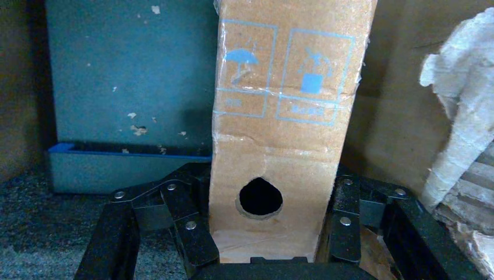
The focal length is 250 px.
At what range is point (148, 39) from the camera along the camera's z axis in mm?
216

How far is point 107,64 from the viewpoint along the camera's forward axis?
0.218 m

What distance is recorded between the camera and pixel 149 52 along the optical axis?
8.62 inches

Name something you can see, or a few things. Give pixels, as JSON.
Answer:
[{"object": "box", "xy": [285, 117]}]

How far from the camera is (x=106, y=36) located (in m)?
0.212

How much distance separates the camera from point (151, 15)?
21.1 cm

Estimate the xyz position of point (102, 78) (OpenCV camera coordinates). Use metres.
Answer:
(-0.128, -0.056, 0.221)

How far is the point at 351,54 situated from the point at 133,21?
19.0 centimetres

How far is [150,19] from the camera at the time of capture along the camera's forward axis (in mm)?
212

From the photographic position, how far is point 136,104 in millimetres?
230

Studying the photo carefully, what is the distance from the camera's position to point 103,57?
0.709ft

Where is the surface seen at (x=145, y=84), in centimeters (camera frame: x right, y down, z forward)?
(-9.2, -5.2, 22.6)
